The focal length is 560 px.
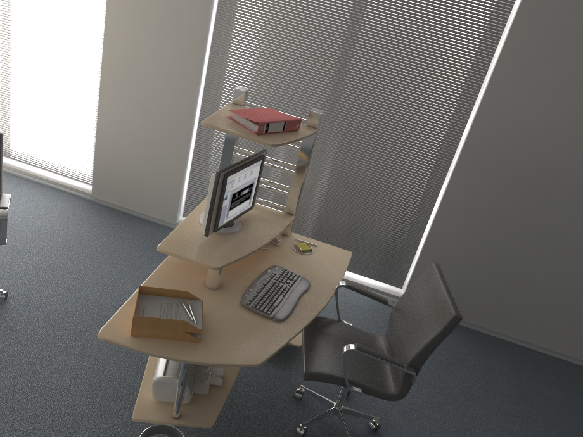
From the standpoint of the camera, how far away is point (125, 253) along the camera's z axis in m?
4.31

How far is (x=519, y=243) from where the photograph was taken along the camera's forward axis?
4.17 m

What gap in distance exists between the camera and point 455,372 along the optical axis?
398 centimetres

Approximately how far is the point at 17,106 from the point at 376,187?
122 inches

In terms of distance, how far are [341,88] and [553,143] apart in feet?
4.92

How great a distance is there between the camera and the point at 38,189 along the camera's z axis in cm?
485

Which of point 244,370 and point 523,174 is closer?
point 244,370

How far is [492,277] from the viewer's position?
4.33 m

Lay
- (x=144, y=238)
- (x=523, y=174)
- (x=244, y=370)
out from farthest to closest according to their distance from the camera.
(x=144, y=238) > (x=523, y=174) > (x=244, y=370)

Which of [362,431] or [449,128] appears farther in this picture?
[449,128]

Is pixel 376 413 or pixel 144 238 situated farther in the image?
pixel 144 238

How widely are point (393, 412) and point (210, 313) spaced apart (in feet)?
4.81

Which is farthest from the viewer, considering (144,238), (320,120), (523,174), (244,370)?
(144,238)

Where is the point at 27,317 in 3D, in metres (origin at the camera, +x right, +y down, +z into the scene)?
(-1.63, 0.61, 3.46)

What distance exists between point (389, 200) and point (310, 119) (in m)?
1.33

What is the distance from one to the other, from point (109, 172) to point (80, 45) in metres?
1.05

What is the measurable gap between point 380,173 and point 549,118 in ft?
3.96

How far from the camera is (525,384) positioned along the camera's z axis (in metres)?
4.05

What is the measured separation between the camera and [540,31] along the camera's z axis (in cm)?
358

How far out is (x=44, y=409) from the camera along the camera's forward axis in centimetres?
291

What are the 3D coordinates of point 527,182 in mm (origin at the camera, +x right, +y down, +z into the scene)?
(1665, -257, 3978)

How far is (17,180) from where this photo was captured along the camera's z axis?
4889 millimetres

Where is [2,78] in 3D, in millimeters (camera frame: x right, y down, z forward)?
(-2428, -1173, 4699)
